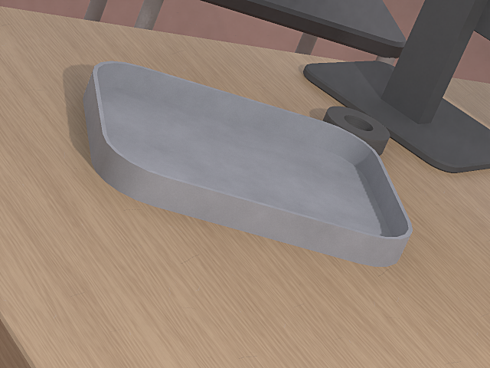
distance from camera to the surface at 242,142? A rough figure will do. Don't use digits. One hundred sixty-five centimetres.
Range to the tray at 242,164? A rough figure will do. Don't use digits. One hundred sixty centimetres.
Now find how far the tray at 242,164 is from the surface at 242,142. A rough figure will do. Don't use digits. Five centimetres.
I need to know which of the surface at 146,11 and the surface at 314,182 is farther from the camera. The surface at 146,11.
Determine whether the surface at 118,248 is positioned at a distance of less than 230 centimetres from the camera. (Y/N) Y.
What distance is the surface at 119,93 from the camera at? A rough figure will do. Don't use digits. One hundred sixty-four centimetres.
